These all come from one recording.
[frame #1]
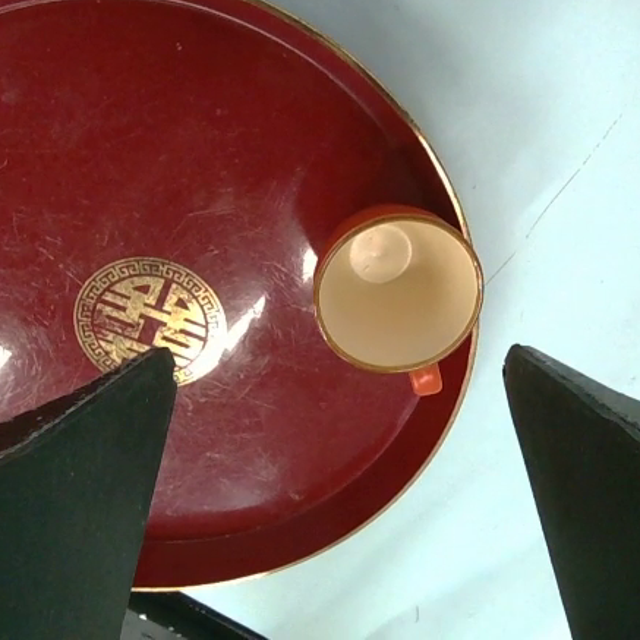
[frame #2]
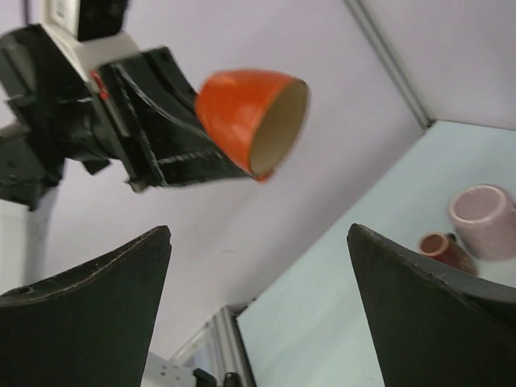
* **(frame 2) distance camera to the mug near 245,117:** 17.4 centimetres.
